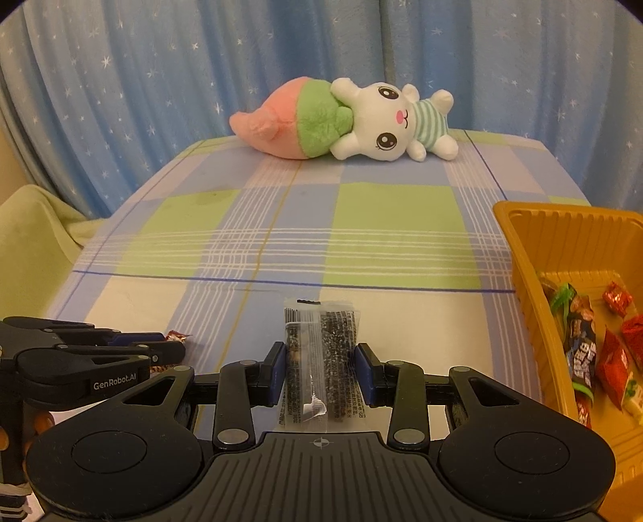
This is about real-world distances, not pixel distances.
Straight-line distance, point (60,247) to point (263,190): 1113 millimetres.
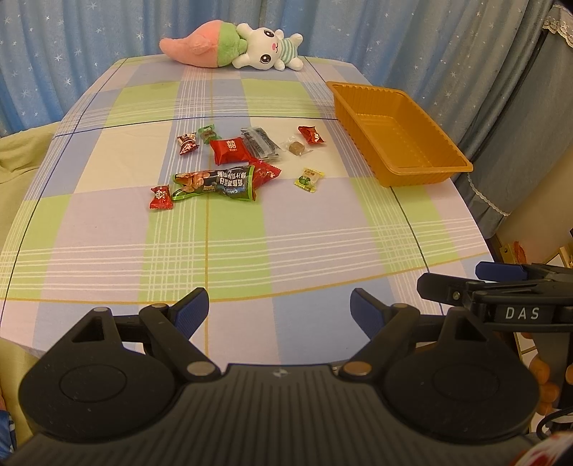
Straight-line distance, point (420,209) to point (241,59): 552 millimetres.
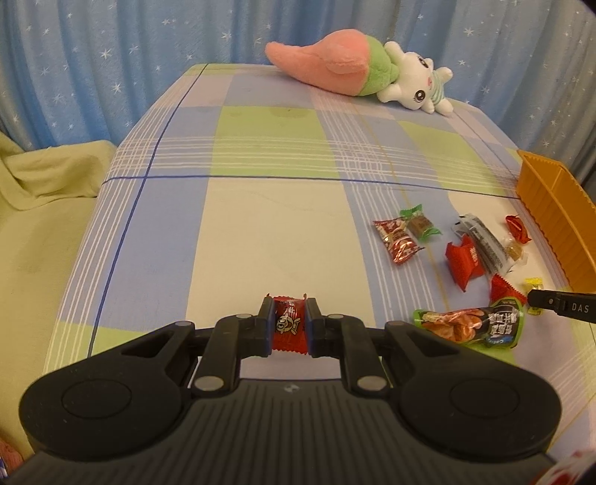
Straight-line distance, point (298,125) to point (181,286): 280 millimetres.
